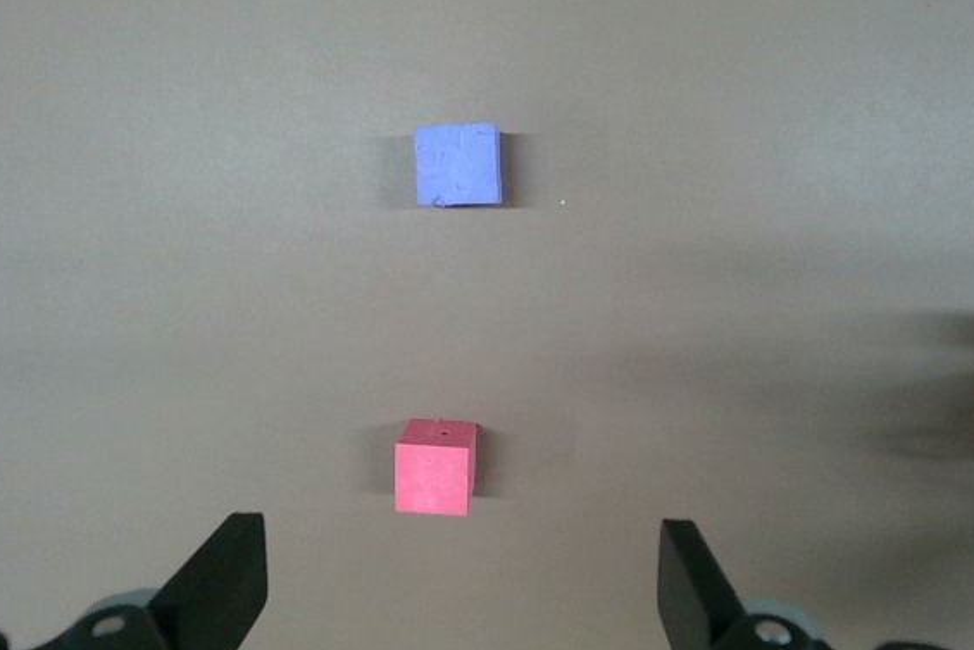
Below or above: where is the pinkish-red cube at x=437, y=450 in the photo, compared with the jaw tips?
above

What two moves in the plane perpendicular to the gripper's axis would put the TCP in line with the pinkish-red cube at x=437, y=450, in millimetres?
left: 45 millimetres and down: 89 millimetres

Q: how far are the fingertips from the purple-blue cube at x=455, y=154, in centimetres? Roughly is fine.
38 centimetres

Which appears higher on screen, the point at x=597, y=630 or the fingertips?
the fingertips

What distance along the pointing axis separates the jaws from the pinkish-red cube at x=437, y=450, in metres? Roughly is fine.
0.37 metres

